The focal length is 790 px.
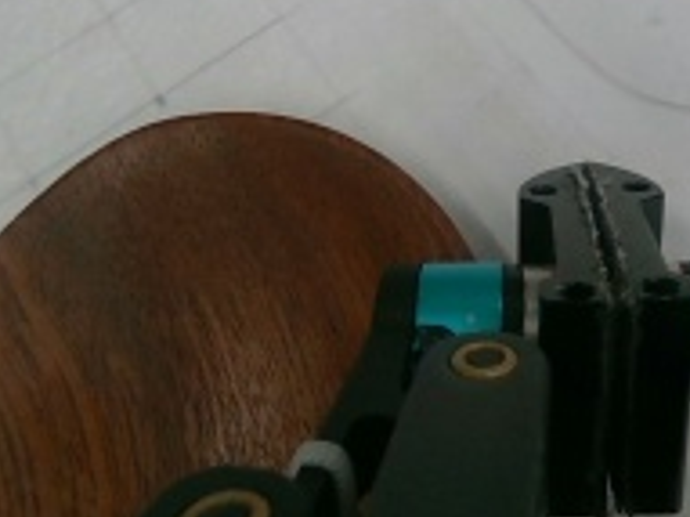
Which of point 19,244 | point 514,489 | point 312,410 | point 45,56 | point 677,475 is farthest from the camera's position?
point 45,56

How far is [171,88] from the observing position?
0.13m

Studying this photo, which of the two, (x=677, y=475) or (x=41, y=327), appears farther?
(x=41, y=327)

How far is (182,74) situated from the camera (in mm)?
134

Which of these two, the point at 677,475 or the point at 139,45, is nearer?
the point at 677,475

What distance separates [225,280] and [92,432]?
2.5 centimetres

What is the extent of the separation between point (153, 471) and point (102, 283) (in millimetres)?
30

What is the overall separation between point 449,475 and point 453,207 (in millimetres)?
67

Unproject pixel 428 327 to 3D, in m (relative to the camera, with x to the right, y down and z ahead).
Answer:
(0.008, 0.006, 0.073)

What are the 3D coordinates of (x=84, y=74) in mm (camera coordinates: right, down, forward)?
(-42, -31, 139)

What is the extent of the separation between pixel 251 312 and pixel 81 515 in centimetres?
3.1

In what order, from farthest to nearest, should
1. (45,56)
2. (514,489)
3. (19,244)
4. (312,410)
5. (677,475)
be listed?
(45,56) > (19,244) > (312,410) > (677,475) > (514,489)

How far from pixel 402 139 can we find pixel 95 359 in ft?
0.17

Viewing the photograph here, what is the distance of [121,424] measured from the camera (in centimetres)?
10.9

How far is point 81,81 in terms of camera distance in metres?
0.14

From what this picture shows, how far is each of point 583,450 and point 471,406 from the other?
18mm

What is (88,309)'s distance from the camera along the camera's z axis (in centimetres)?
11.7

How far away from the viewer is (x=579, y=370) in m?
0.07

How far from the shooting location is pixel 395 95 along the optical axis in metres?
0.12

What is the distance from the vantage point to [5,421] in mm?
110

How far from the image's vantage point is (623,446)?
0.07 m

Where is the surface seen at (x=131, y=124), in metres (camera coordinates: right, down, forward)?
(-0.033, -0.022, 0.134)

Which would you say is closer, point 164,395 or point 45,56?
point 164,395
